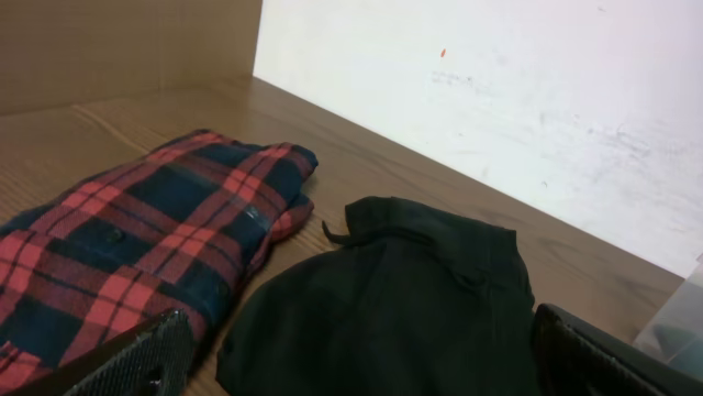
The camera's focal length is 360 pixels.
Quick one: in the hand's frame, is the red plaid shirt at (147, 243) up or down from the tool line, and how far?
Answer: Down 6 cm.
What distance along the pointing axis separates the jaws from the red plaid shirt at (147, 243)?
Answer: ~13 cm.
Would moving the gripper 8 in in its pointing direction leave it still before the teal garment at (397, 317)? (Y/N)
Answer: N.
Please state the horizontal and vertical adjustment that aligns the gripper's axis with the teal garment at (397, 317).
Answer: Right 3 cm, down 11 cm.
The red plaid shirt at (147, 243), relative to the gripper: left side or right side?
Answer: Left.
